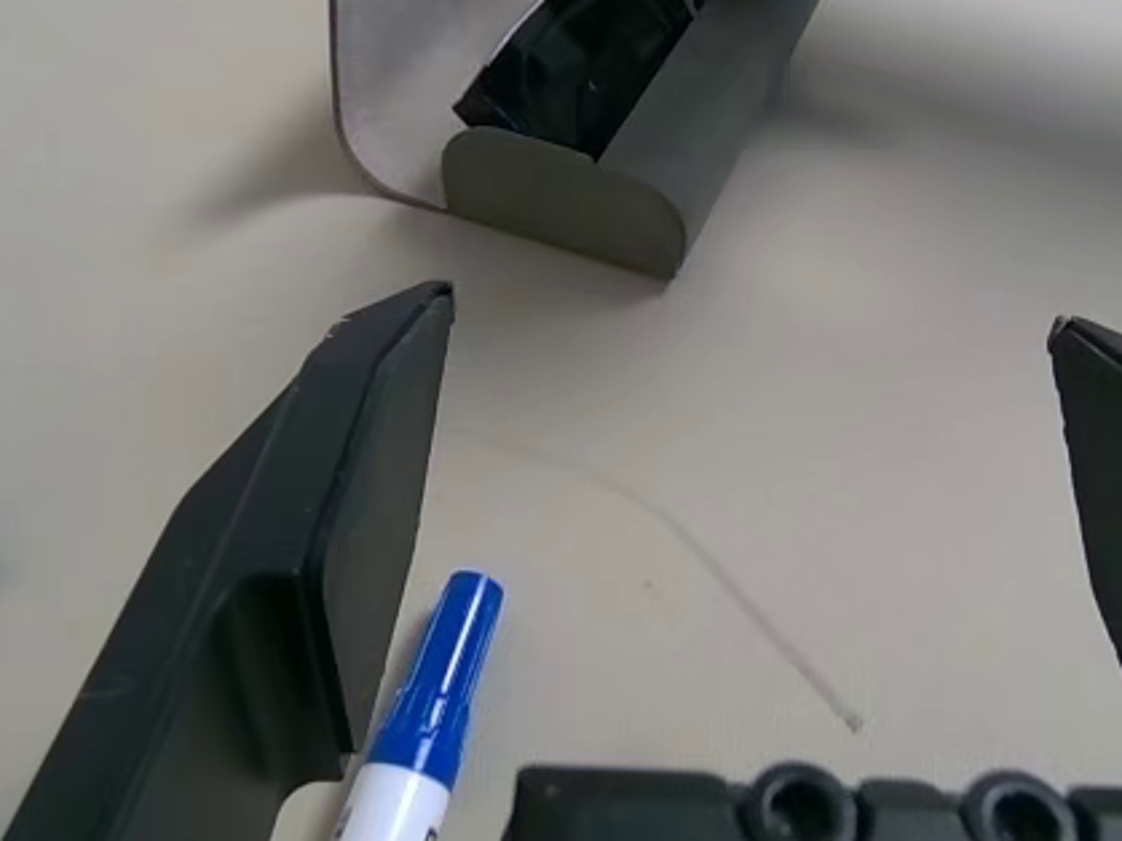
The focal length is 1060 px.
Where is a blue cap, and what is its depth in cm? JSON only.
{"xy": [427, 727], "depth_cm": 16.0}
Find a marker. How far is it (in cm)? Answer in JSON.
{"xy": [389, 820], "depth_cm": 15.2}
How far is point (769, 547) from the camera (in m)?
0.190
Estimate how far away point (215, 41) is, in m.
0.286
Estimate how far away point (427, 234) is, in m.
0.239
